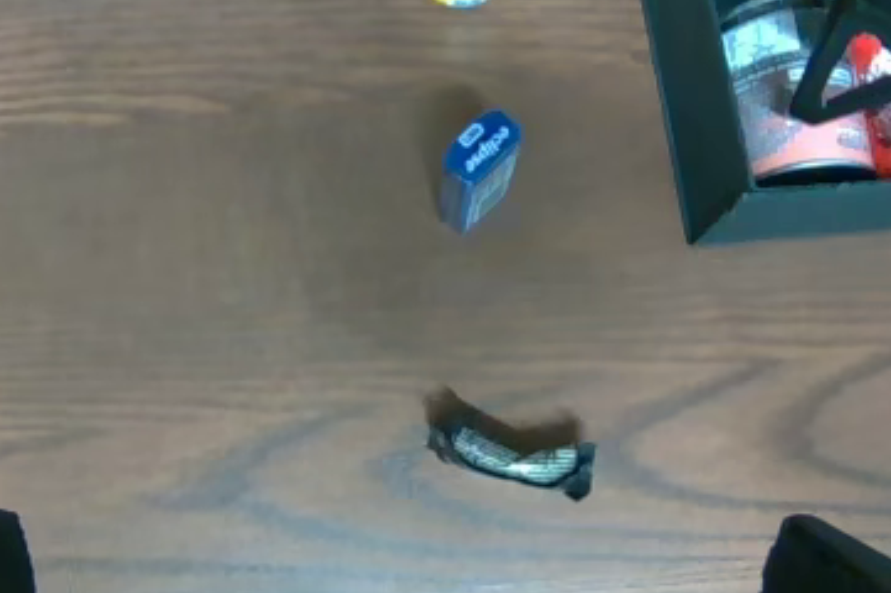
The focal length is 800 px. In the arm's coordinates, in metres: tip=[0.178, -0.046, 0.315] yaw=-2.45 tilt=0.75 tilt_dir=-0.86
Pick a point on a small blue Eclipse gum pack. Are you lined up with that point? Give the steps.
Small blue Eclipse gum pack: pixel (484, 151)
Spot straight below the gripper: (397, 527)
Offset right in the picture ≈ 0.042 m
Offset up in the picture ≈ 0.169 m
Picture right, in the arm's axes = (cos(yaw), sin(yaw)) = (cos(-2.45), sin(-2.45)) = (-0.770, -0.638)
Picture up, in the arm's axes = (-sin(yaw), cos(yaw)) = (0.638, -0.770)
Move = offset right × picture right + offset up × picture up = 0.042 × (-0.770, -0.638) + 0.169 × (0.638, -0.770) = (0.075, -0.157) m
Target = tip + move = (0.178, -0.046) + (0.075, -0.157) = (0.253, -0.203) m
Distance to move = √(0.075² + (-0.157)²) = 0.174 m
Lined up (within 0.02 m)? 0.174 ≥ 0.02, so no
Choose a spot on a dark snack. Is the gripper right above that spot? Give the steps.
Dark snack: pixel (539, 455)
Spot straight below the gripper: (397, 527)
Offset right in the picture ≈ 0.068 m
Offset up in the picture ≈ 0.033 m
Picture right, in the arm's axes = (cos(yaw), sin(yaw)) = (cos(-2.45), sin(-2.45)) = (-0.770, -0.638)
Picture up, in the arm's axes = (-sin(yaw), cos(yaw)) = (0.638, -0.770)
Move = offset right × picture right + offset up × picture up = 0.068 × (-0.770, -0.638) + 0.033 × (0.638, -0.770) = (-0.031, -0.069) m
Target = tip + move = (0.178, -0.046) + (-0.031, -0.069) = (0.147, -0.115) m
Distance to move = √((-0.031)² + (-0.069)²) = 0.076 m
Lined up (within 0.02 m)? 0.076 ≥ 0.02, so no
